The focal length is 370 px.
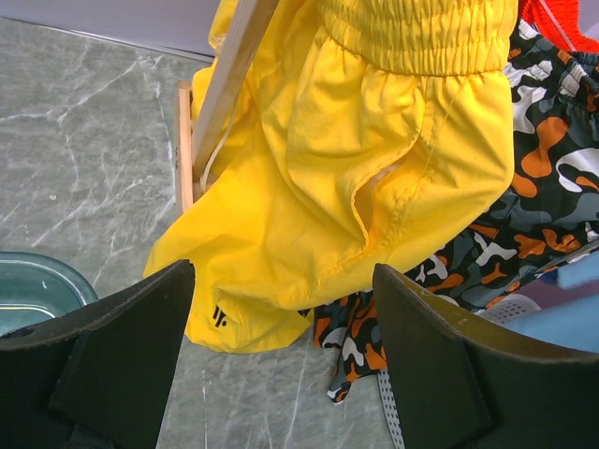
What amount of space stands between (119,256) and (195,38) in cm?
39.3

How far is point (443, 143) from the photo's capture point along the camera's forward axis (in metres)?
0.192

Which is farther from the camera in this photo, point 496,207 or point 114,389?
point 496,207

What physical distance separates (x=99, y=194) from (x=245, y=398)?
1.061 feet

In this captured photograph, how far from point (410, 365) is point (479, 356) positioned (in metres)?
0.041

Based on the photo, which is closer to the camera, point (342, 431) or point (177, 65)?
point (342, 431)

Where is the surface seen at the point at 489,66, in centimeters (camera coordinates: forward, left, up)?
(17.3, -9.2, 7.7)

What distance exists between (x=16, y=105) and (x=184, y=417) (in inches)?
17.75

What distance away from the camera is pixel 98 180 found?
0.482 metres

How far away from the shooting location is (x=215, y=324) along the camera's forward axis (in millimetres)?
464

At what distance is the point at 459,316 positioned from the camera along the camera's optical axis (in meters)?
0.090

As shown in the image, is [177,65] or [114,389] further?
[177,65]

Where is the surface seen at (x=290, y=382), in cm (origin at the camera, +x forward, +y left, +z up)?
(49.0, 1.0, -20.8)

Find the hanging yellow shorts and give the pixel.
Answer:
(356, 178)

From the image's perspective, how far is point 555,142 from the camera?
277 millimetres

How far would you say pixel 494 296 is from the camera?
1.097 feet

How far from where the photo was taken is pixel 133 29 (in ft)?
1.887

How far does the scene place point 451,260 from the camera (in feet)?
1.340
